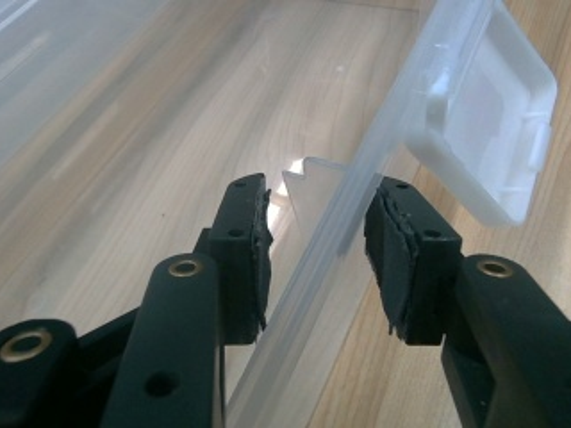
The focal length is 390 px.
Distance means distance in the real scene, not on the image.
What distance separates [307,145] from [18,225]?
0.176 metres

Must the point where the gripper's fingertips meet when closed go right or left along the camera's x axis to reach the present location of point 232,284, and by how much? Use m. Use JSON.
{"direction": "left", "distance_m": 0.023}

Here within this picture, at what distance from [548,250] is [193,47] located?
0.264 metres

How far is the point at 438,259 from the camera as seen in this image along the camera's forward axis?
0.076 meters

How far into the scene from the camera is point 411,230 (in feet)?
0.266

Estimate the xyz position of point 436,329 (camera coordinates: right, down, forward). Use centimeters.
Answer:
(3.2, 2.4, 8.1)

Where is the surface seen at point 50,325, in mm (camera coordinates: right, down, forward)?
(-38, 18, 63)

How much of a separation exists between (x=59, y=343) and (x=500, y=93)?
146 mm

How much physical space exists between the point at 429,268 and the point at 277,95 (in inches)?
7.67

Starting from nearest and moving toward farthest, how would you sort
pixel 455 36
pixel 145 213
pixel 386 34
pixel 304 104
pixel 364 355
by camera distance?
1. pixel 455 36
2. pixel 364 355
3. pixel 145 213
4. pixel 304 104
5. pixel 386 34

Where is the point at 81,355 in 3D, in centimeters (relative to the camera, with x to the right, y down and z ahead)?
(-3.4, 2.4, 6.5)

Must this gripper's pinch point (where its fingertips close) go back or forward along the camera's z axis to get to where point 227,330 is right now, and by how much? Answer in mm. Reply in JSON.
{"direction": "back", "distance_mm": 27}

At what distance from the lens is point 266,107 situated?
0.243 meters

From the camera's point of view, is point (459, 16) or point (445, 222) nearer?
point (445, 222)

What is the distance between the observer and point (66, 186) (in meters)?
0.238

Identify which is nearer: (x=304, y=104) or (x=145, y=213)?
(x=145, y=213)

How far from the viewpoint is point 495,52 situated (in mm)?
129

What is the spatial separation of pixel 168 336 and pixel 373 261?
2.28 inches

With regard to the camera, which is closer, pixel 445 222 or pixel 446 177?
pixel 445 222

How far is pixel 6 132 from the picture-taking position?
27.5 centimetres

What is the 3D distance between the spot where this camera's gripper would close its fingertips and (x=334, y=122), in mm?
130

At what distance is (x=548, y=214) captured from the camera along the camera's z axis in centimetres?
17.4

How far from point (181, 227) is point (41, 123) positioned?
151 millimetres

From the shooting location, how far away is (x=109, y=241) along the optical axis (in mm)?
210

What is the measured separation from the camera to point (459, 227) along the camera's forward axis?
0.587ft

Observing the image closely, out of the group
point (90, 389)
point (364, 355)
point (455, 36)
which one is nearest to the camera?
point (90, 389)

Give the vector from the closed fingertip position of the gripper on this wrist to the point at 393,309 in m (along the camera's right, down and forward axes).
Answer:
(0.013, 0.019, -0.025)
